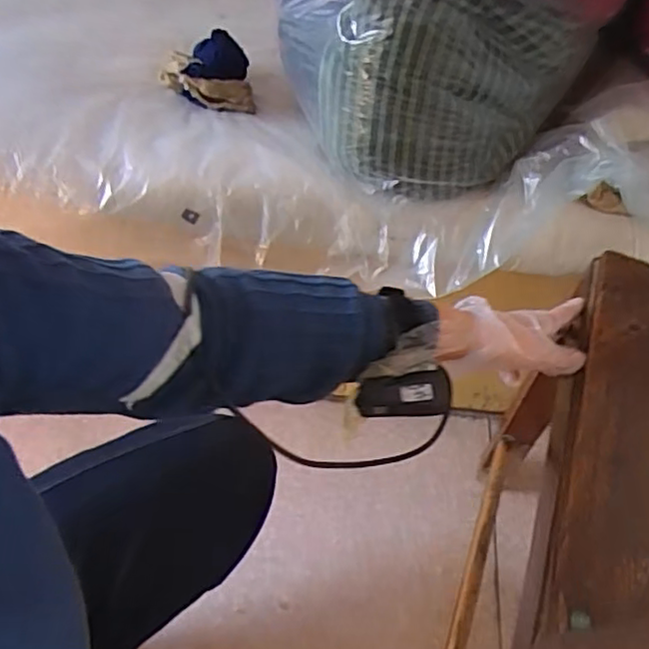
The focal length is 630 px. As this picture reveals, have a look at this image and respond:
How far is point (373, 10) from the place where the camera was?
0.587 meters

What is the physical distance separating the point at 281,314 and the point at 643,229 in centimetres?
44.9

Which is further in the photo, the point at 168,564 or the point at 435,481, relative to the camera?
the point at 435,481

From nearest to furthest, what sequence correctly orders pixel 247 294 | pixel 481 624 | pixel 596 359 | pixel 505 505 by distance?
pixel 247 294 < pixel 596 359 < pixel 481 624 < pixel 505 505

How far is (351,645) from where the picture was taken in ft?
2.738

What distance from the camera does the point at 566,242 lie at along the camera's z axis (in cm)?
68.8

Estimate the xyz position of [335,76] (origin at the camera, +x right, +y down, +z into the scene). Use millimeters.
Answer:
(12, -252, 640)

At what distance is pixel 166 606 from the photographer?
0.643 meters

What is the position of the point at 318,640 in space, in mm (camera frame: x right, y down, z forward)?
(-8, 414, 837)

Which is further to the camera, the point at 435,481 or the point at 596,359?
the point at 435,481

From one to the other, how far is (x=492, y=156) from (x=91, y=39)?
56.3cm

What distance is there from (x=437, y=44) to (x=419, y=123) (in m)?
0.073

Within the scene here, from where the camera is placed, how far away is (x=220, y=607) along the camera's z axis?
2.796ft

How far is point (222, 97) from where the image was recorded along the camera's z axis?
762 mm

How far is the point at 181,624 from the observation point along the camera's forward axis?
84.0cm

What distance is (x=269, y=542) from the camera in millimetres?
900

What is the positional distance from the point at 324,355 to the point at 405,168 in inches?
10.83

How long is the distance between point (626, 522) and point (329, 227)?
0.416 metres

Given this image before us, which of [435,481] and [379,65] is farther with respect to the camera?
[435,481]

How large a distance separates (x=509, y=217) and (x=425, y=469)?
1.547 feet

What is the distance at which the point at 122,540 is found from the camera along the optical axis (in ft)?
2.089

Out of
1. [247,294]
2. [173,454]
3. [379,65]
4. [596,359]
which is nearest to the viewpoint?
[247,294]

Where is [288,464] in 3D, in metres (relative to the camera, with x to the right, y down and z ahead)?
(-0.054, 0.210, 0.955)
